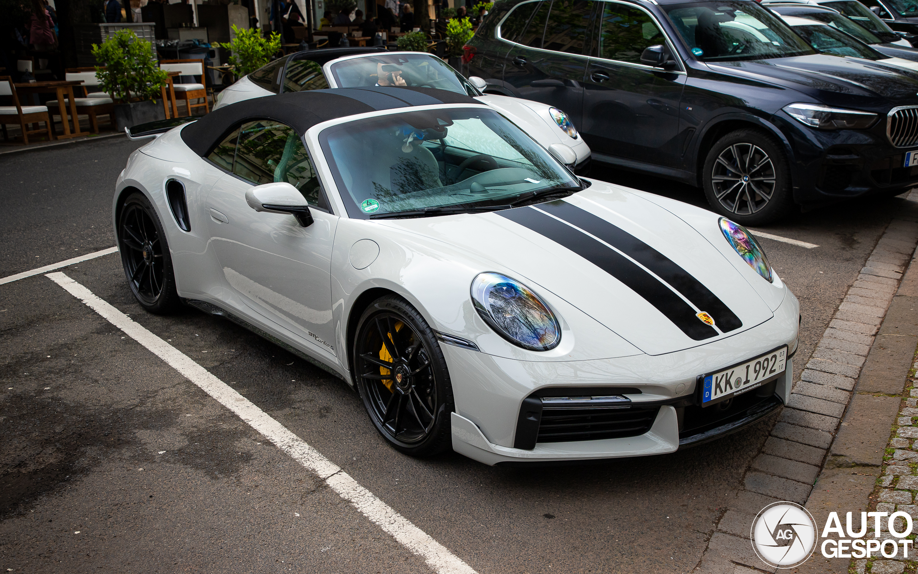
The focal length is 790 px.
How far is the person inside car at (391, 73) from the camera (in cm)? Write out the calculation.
Edges: (375, 84), (406, 84)
True size ~ 28.5 cm
Size in pixels = 406 - 375 = 31 px
Distance = focal length * true size / size in pixels = 790 * 28.5 / 31 = 726.3 cm
